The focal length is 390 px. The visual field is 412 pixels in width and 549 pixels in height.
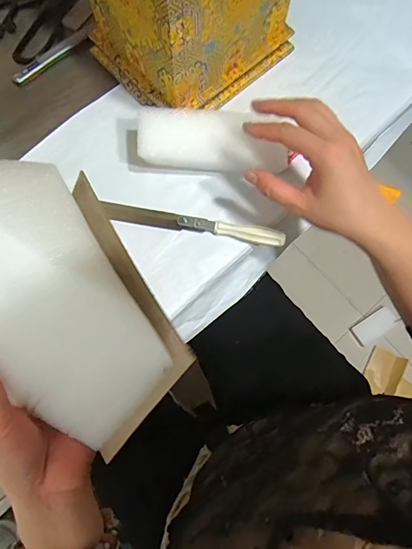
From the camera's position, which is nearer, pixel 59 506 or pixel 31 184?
pixel 31 184

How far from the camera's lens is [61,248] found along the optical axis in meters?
0.225

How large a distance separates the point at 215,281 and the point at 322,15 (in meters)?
0.388

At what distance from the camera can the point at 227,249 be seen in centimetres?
44.8

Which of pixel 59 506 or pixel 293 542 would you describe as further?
pixel 59 506

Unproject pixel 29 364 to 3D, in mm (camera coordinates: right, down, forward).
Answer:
(-126, 65, 280)

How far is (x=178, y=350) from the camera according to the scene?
0.740 feet

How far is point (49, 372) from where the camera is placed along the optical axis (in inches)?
10.96

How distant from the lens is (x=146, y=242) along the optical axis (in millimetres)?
447

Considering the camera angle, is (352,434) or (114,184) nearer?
(352,434)

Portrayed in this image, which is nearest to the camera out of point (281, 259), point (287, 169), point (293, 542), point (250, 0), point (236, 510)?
point (293, 542)

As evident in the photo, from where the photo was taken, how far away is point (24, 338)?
0.867 feet

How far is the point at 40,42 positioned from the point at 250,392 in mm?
553

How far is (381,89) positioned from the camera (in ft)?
1.691

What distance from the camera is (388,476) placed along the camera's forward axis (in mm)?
241

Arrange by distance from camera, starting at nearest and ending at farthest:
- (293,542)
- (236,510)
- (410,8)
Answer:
(293,542) < (236,510) < (410,8)

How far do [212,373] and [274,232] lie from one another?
0.874 ft

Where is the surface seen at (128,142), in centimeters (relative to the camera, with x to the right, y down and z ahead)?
(-9.5, -16.1, 47.6)

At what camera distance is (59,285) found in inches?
8.94

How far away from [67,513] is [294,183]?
393 millimetres

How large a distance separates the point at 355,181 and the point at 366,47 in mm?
300

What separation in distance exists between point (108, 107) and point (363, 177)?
0.318 metres

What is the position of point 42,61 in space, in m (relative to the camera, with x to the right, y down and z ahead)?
(-0.205, -0.269, 0.494)
